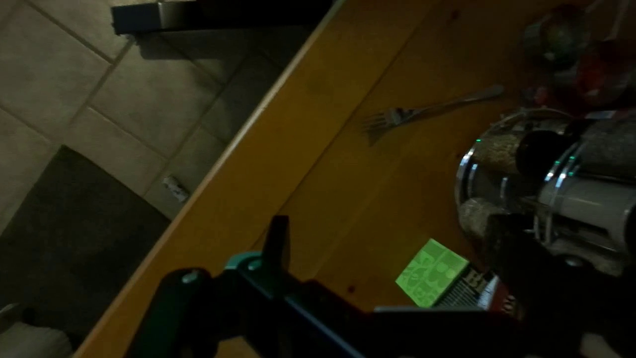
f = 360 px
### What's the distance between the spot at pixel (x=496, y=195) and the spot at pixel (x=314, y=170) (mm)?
206 millimeters

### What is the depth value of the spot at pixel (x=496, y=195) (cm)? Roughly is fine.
41 centimeters

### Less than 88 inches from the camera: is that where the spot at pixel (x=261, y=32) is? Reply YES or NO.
YES

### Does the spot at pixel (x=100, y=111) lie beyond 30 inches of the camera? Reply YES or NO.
YES

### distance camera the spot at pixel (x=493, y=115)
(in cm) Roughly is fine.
43 centimeters

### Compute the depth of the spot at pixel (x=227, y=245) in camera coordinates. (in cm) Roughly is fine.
41 centimeters

